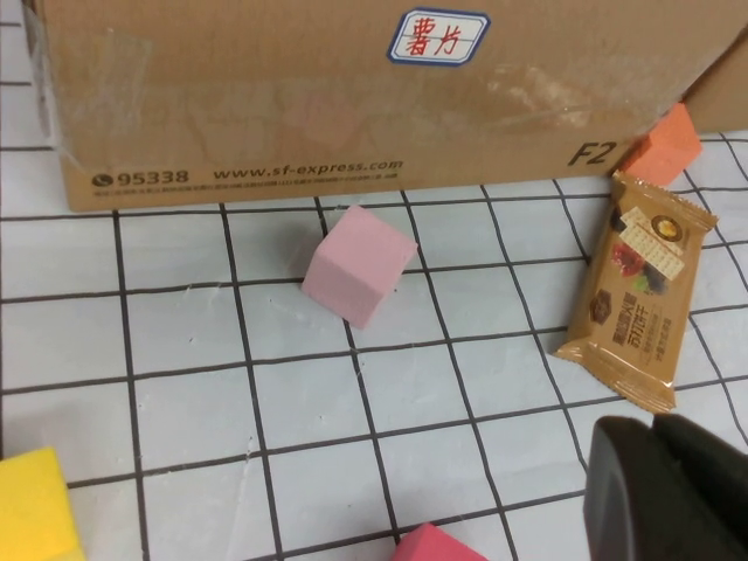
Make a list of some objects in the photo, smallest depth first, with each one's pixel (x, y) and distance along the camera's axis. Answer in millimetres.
1. yellow block: [36, 519], 227 mm
2. brown cardboard box: [153, 102], 266 mm
3. pink cube: [362, 260], 310 mm
4. brown snack package: [628, 325], 357 mm
5. orange block: [673, 144], 409 mm
6. brown cardboard box: [719, 101], 461 mm

